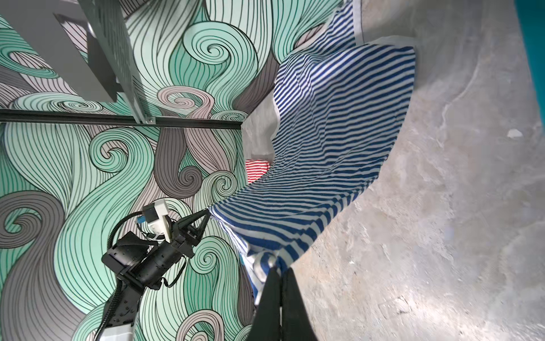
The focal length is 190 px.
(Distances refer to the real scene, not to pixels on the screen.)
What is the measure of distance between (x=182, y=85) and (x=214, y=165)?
36.4 centimetres

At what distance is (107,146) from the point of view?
707 millimetres

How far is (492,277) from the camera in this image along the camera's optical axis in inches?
7.55

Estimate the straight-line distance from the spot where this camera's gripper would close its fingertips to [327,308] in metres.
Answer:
0.418

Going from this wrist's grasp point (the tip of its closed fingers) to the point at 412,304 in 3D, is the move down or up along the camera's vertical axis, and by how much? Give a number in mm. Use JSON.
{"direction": "down", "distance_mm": 124}

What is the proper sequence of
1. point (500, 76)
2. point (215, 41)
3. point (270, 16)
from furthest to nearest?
1. point (215, 41)
2. point (270, 16)
3. point (500, 76)

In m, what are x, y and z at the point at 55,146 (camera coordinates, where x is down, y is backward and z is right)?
(-0.067, -0.643, -0.754)

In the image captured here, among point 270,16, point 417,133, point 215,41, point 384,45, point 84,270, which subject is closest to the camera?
point 417,133

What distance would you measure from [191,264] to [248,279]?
0.857 feet

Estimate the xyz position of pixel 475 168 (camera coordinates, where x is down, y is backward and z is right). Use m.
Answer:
(0.001, -0.198, 0.203)

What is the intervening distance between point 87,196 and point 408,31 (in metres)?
0.967

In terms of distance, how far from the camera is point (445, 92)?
21.7 centimetres

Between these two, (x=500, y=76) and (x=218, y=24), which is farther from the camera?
(x=218, y=24)

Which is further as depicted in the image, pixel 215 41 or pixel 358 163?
pixel 215 41

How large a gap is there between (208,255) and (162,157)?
0.431m

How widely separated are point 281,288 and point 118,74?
12.43 inches

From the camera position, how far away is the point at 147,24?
1.203ft

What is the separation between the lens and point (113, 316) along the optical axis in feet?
1.318

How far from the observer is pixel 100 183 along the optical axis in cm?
68.5

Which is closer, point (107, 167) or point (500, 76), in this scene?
point (500, 76)

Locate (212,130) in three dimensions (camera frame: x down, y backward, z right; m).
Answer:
(-0.160, -0.887, -0.310)

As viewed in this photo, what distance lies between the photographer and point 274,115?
589 mm

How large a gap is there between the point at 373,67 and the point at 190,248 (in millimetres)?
509

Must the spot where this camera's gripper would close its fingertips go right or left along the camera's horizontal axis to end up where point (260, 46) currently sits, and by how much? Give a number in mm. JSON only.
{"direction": "left", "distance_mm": 45}

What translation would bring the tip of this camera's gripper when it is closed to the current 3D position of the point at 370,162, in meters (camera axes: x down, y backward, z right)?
(-0.057, -0.168, 0.124)

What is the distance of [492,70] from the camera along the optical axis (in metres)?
0.184

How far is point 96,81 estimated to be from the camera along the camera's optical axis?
24.7 cm
